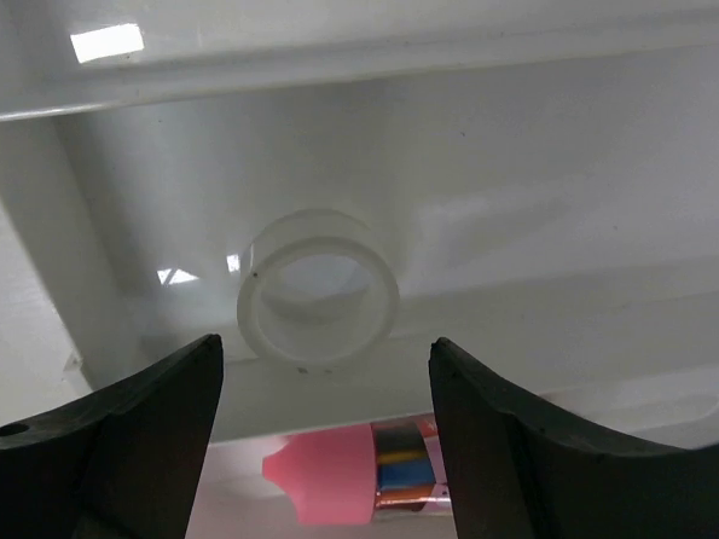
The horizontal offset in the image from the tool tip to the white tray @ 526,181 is 6 centimeters right.
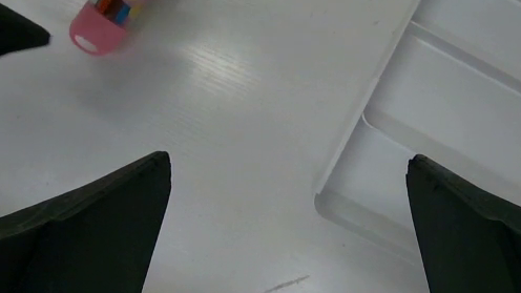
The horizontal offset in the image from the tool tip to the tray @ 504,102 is 20 centimeters right.
